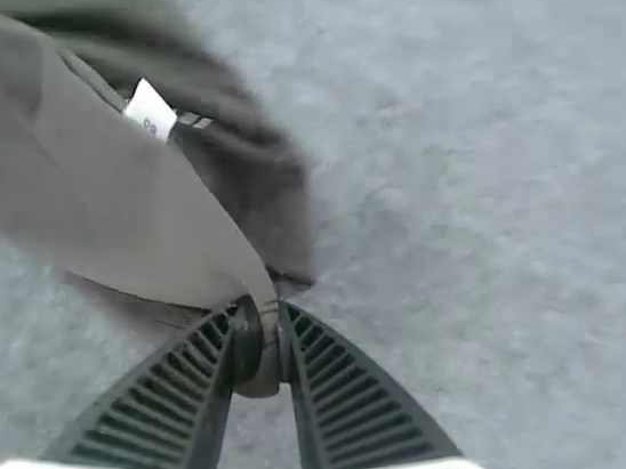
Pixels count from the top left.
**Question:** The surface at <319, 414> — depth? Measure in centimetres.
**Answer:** About 9 centimetres.

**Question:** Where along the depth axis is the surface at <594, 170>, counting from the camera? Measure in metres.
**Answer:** About 0.37 metres.

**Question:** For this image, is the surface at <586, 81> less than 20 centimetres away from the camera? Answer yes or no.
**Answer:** no

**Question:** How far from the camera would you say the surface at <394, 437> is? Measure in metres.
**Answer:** 0.09 metres or so.

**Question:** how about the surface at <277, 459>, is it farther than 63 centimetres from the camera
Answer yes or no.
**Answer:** no

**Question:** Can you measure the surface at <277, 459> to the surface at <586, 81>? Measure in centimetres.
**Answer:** 33 centimetres or so.

